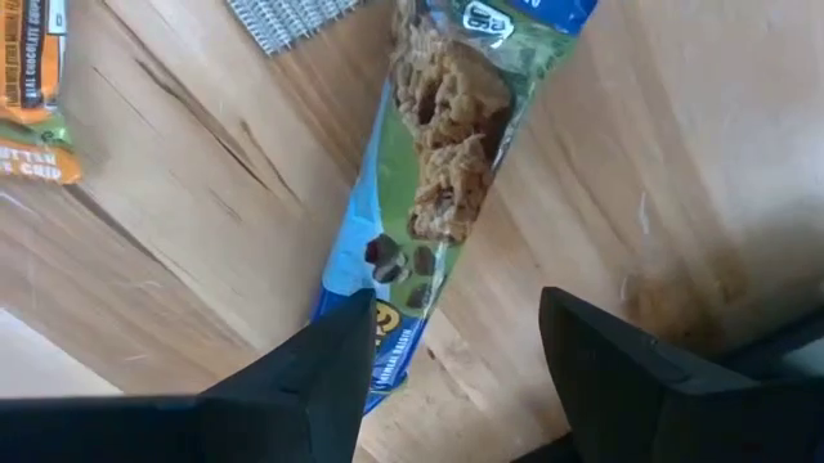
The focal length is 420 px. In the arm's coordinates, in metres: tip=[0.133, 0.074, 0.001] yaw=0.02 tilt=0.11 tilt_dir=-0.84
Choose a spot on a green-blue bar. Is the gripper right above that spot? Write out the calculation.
Green-blue bar: at (431, 193)
Where the gripper would land: (450, 272)
Offset right in the image ~ -0.008 m
Offset up in the image ~ 0.031 m
Image right, in the arm's axes = (cos(yaw), sin(yaw)) = (cos(0.02), sin(0.02)) = (1.000, 0.020)
Image up, in the arm's axes = (-sin(yaw), cos(yaw)) = (-0.020, 1.000)
Move = offset right * image right + offset up * image up = -0.008 * (1.000, 0.020) + 0.031 * (-0.020, 1.000) = (-0.009, 0.031) m
Target = tip + move = (0.133, 0.074) + (-0.009, 0.031) = (0.124, 0.105) m
Distance to move = sqrt((-0.009)**2 + 0.031**2) = 0.032 m
Lined up (within 0.02 m)? 0.032 >= 0.02, so no
